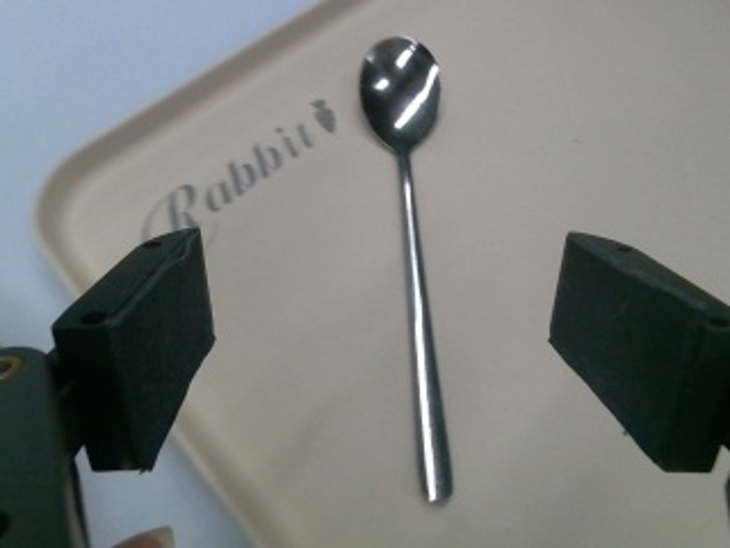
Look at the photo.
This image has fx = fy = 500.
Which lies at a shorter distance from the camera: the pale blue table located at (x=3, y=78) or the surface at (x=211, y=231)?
The surface at (x=211, y=231)
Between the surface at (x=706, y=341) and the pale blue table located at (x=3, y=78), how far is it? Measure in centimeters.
30.0 cm
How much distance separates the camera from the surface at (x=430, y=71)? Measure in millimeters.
225 mm
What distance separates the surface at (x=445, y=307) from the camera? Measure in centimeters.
18.3 cm
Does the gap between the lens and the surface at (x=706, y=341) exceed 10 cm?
No
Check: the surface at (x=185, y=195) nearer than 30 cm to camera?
Yes
